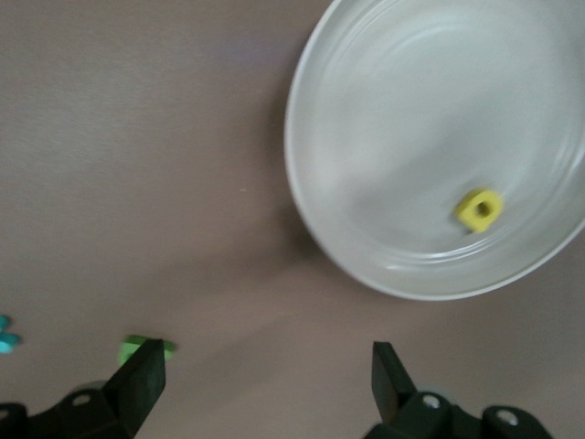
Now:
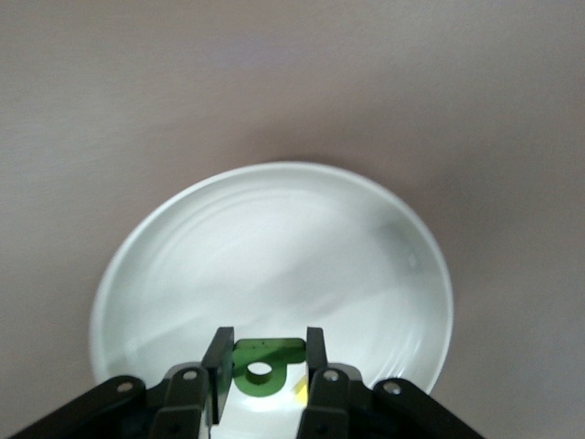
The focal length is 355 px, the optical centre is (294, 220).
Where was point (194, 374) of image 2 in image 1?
on the gripper
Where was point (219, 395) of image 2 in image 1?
on the gripper
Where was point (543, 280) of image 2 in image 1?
out of view
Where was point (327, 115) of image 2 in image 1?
out of view
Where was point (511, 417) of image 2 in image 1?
out of view
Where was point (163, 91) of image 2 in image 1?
out of view
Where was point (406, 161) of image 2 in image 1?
out of view
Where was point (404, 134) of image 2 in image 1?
out of view
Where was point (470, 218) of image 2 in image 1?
out of view
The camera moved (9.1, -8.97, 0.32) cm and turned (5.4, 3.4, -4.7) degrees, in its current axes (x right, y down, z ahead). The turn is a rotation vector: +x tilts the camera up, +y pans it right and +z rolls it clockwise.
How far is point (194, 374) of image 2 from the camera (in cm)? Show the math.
In image 1: it moves with the camera, so can't triangulate
Estimated depth: about 11.7 cm
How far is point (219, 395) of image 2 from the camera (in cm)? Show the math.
In image 1: it moves with the camera, so can't triangulate
Estimated depth: about 12.9 cm
